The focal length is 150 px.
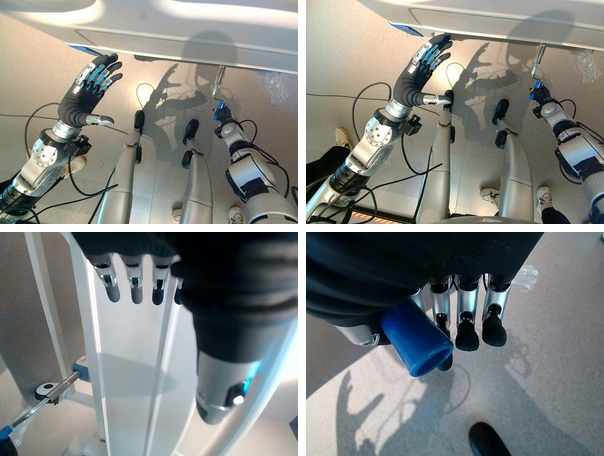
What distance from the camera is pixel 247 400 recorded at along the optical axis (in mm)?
214

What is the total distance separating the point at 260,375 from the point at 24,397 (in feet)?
2.74

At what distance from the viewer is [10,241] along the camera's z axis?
47.5cm

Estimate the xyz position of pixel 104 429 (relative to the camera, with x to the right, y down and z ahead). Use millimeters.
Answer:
(-132, 209, 400)

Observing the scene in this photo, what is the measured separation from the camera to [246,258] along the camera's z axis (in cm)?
4.3

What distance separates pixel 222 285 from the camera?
5.0 centimetres

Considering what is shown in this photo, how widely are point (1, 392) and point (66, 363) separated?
0.24 m

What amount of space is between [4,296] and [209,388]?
0.71 m

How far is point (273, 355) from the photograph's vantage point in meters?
0.17

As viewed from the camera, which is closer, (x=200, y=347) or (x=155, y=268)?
(x=200, y=347)

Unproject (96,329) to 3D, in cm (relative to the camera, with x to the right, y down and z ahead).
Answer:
(-9.8, -4.0, 25.6)

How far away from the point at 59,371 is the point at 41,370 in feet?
0.28

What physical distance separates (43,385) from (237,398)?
828 mm

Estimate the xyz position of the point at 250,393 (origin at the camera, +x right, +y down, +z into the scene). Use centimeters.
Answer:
(13.8, 5.8, 20.7)

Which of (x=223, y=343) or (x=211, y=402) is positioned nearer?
(x=223, y=343)

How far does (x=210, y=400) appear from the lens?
84 mm

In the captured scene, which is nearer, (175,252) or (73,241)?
(175,252)

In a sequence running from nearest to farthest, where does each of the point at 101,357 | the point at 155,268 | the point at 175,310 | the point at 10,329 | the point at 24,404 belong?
the point at 155,268, the point at 175,310, the point at 101,357, the point at 10,329, the point at 24,404

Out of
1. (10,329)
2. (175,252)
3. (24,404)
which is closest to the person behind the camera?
(175,252)

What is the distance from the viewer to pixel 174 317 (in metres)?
0.21

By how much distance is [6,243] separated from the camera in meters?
0.47

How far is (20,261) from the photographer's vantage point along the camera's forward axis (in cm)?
51.6

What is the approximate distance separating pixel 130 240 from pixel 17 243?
27.81 inches
